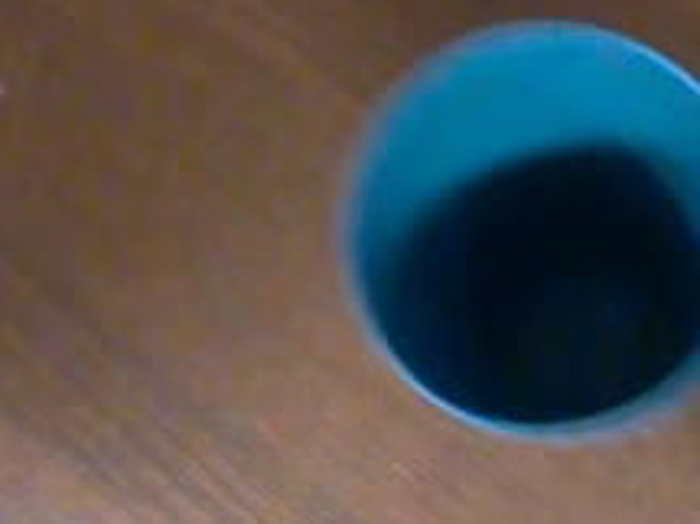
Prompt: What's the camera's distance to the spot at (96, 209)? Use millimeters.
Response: 448 millimetres from the camera.

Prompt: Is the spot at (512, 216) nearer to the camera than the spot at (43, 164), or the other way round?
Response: Should be the spot at (512, 216).

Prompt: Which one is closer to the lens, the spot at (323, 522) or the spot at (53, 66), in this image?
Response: The spot at (323, 522) is in front.

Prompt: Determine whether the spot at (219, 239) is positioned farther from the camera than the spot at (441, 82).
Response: Yes

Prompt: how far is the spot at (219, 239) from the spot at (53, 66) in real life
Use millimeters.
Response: Around 100 millimetres, point to point.

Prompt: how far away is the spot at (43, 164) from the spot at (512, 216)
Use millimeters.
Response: I get 209 millimetres.

